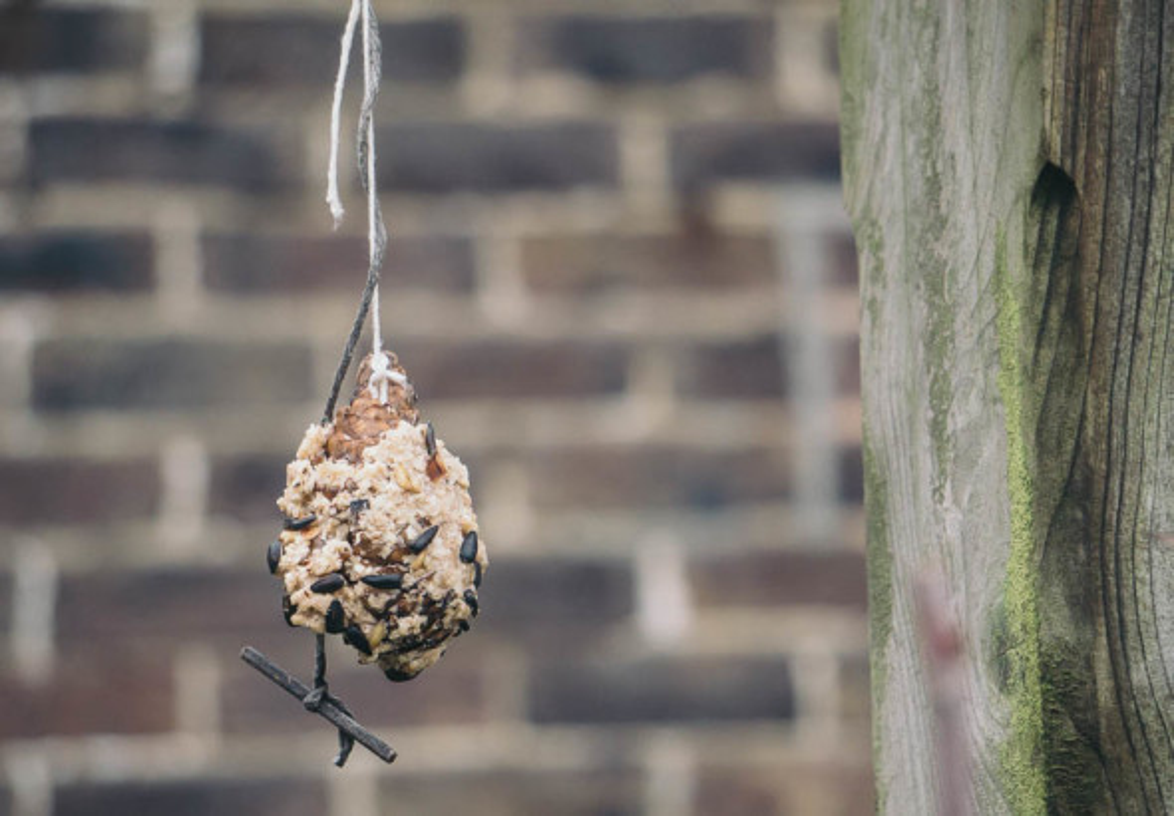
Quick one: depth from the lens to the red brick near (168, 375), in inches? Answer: The depth is 63.4 inches.
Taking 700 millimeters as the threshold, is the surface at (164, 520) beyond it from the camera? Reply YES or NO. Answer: YES
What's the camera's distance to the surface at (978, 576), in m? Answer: Maybe 0.816 meters.
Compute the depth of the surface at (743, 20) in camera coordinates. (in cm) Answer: Its depth is about 169.2 centimeters.
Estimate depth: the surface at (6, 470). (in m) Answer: That's 1.588 meters.
